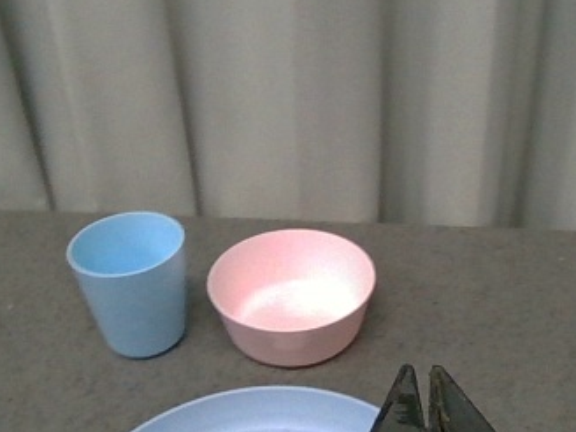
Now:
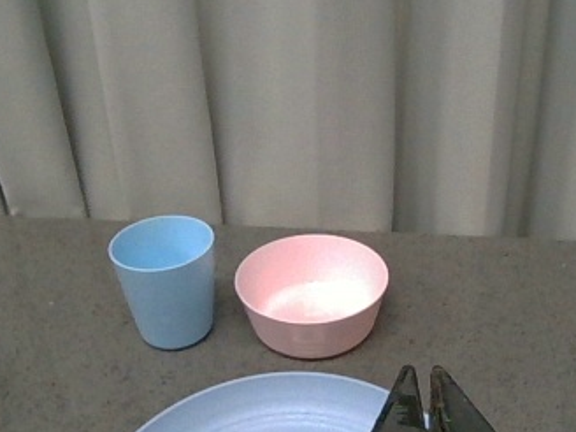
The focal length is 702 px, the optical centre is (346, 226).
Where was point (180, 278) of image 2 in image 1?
[146, 282]
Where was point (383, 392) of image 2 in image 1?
[371, 404]
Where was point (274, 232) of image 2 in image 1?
[252, 225]
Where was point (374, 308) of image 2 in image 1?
[360, 311]
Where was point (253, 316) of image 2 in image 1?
[228, 323]
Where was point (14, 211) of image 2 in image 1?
out of view
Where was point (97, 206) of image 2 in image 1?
[61, 197]
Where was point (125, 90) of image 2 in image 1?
[87, 73]
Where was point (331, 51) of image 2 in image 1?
[310, 30]
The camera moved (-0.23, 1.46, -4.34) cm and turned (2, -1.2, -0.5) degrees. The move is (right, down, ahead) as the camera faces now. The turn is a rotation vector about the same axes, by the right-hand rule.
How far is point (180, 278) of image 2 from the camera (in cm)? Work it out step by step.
Match in image 1: (146, 282)
Lens distortion: small
With the camera's turn undone = (146, 282) rotated by (-2, 1.2, 0.5) degrees = (161, 305)
Parallax in y = 305 - 278 = 27 px
Pixels from centre = 305 - 226 = 79 px
Depth = (focal length * move down - pixels from centre * move ahead) / parallax = (702 * 1.46 - 79 * (-4.34)) / 27 = (1024.92 - (-342.86)) / 27 = 1367.78 / 27 = 50.7 cm
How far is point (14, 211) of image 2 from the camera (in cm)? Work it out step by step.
Match in image 1: out of view, so can't triangulate
Depth by eye: about 72.0 cm
